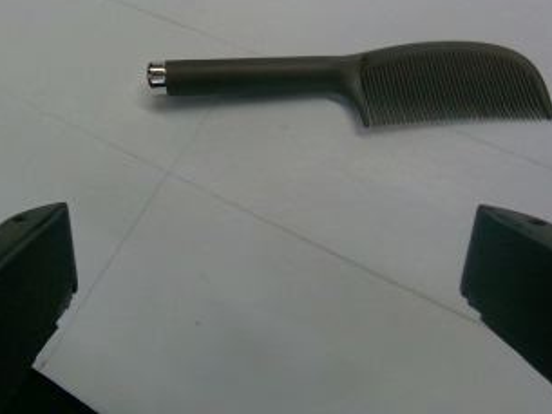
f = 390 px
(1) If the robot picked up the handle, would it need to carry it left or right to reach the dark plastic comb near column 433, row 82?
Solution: Right
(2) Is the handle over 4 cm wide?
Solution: No
